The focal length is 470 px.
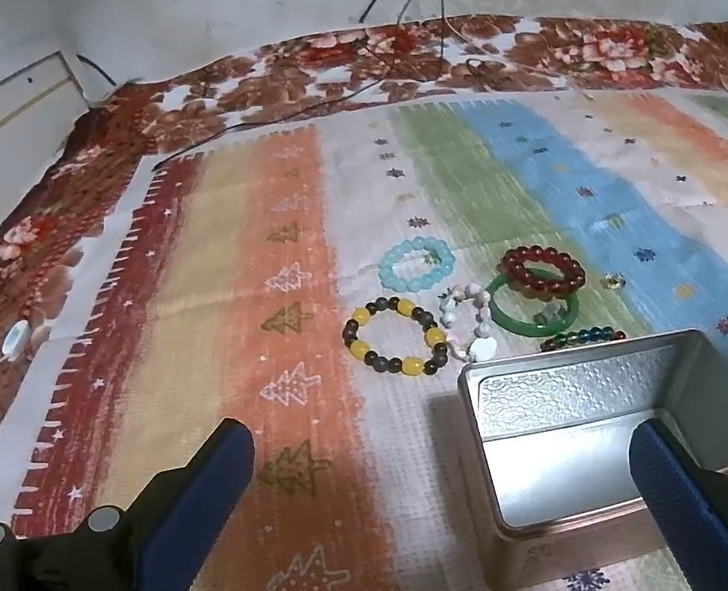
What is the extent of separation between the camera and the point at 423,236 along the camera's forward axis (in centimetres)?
44.0

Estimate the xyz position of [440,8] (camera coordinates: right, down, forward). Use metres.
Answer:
(0.166, -0.719, 0.997)

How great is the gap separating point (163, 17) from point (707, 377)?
129.2cm

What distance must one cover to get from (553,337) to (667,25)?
1.161m

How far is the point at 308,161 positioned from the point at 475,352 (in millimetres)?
406

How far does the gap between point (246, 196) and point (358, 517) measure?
43.3 centimetres

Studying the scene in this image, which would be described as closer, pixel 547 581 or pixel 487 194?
pixel 547 581

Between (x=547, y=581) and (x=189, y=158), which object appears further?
(x=189, y=158)

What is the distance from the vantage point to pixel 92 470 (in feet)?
0.890

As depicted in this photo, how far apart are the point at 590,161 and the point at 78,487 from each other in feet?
2.051

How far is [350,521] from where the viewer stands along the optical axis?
22.6 cm

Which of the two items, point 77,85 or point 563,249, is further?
point 77,85

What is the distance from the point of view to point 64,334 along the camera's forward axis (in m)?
0.402

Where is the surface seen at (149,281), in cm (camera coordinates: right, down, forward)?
(-22.6, -1.4, 45.2)

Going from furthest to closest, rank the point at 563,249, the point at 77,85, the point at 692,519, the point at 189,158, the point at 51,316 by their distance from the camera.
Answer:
the point at 77,85
the point at 189,158
the point at 51,316
the point at 563,249
the point at 692,519

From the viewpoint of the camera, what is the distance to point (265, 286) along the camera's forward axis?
0.414 metres

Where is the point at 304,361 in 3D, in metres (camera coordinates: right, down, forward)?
(-0.043, 0.047, 0.330)

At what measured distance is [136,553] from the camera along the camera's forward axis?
0.063 meters

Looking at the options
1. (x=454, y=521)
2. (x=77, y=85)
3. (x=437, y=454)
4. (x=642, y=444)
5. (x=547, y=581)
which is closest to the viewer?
(x=642, y=444)

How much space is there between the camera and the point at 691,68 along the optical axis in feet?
2.677

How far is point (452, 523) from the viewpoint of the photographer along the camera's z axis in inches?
8.65

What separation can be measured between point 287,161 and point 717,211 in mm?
551

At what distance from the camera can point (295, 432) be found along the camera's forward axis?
280mm
